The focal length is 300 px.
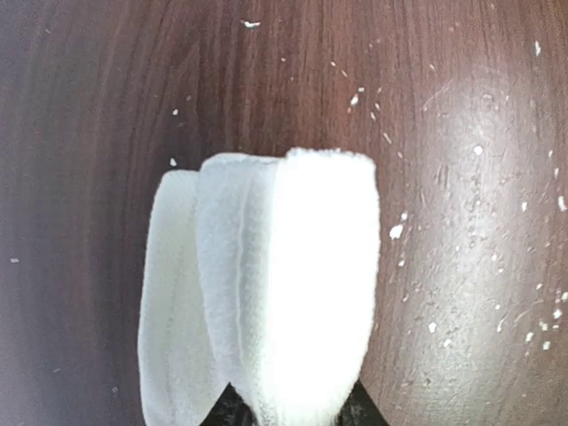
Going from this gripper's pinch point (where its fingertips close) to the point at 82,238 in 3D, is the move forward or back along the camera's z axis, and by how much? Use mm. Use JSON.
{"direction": "forward", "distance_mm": 33}

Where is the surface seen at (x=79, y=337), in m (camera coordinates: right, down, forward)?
(-0.120, 0.066, 0.131)

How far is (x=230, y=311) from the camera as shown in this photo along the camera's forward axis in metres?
0.08

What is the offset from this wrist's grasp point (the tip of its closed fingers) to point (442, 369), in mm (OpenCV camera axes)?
(60, 7, 7)

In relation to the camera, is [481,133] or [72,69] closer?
[481,133]

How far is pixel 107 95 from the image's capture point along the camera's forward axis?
120 millimetres

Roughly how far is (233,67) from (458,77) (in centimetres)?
8.9

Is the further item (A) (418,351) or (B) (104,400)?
(B) (104,400)

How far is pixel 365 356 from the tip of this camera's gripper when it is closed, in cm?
2.9

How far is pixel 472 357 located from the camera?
9.8 cm

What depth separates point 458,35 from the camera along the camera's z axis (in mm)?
92

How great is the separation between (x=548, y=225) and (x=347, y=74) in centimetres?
10.0

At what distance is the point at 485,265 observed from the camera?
0.314 feet

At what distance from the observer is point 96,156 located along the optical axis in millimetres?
122

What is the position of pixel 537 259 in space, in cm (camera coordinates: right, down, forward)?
(9.8, 1.5, 9.1)

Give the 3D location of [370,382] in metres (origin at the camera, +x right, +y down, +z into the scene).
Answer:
(0.032, 0.064, 0.105)

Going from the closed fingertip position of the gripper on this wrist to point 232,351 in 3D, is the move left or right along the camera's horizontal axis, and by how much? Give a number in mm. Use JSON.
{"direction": "left", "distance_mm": 17}

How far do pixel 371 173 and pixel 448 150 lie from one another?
0.03 m

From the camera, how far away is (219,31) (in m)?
0.11

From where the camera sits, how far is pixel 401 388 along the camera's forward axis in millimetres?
103

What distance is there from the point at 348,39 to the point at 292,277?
9.1 centimetres

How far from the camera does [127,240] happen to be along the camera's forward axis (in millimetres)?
120

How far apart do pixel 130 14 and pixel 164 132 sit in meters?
0.08

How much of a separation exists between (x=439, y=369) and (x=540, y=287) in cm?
5.4
